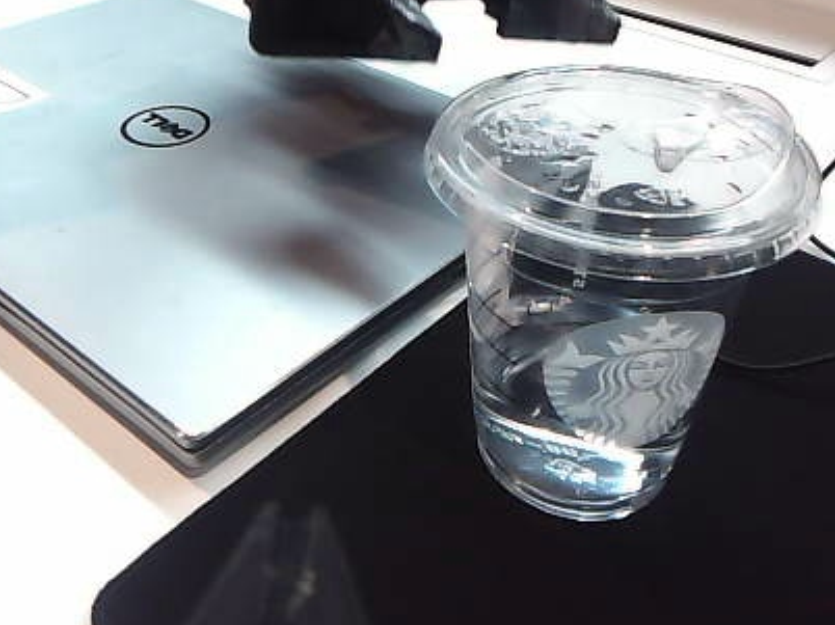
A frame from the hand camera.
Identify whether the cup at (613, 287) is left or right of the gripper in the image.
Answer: Right.
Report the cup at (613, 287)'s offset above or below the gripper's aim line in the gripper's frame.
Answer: Down by 2.1 inches.
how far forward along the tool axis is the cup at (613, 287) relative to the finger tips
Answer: 4.3 inches.
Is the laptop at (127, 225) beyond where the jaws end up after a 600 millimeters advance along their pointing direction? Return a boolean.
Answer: False
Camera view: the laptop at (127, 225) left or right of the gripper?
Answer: Left.
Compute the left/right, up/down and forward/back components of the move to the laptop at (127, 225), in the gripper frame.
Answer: Left by 3.8 inches, down by 4.9 inches and forward by 9.4 inches.
